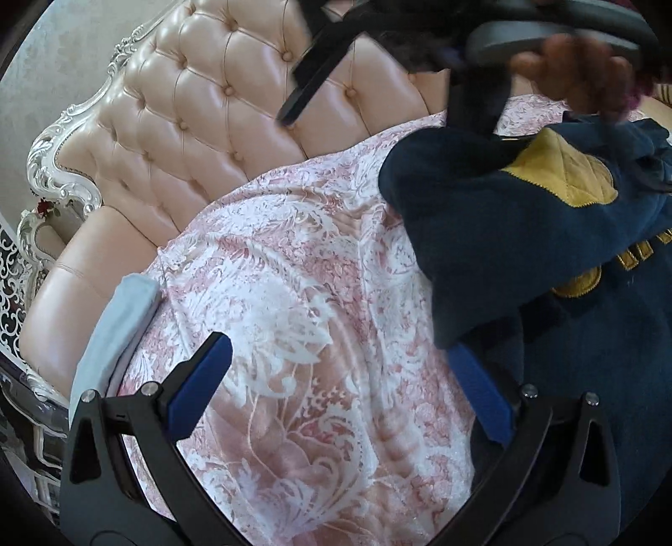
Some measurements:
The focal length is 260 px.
Prompt: By what amount is the spot at x=140, y=227 deeper than the spot at x=418, y=103? (in millimeters) Answer in a sentence.
Response: The spot at x=140, y=227 sits deeper in the scene than the spot at x=418, y=103, by 109 mm.

Prompt: Can you tell if the spot at x=347, y=429 is closer to the camera than the spot at x=270, y=56? Return a boolean.
Response: true

Prompt: What's the depth to the spot at x=433, y=407? (in millimeters) Answer in a sentence.
Response: Measured from the camera, the spot at x=433, y=407 is 112 mm away.

Prompt: What depth would a depth sensor at the camera report for the spot at x=350, y=148? (in millimeters) Answer in a sentence.
Response: The spot at x=350, y=148 appears at a camera distance of 441 mm.

Prompt: Report the point-to-point distance between the spot at x=347, y=429 and the spot at x=252, y=139. (in millimeters) Answer in a sentence.
Response: From the spot at x=347, y=429 to the spot at x=252, y=139 it is 474 mm.

Prompt: If I'm looking through this camera, how far away is the spot at x=252, y=139? (in millimeters) Answer in a sentence.
Response: The distance between the lens and the spot at x=252, y=139 is 426 mm.

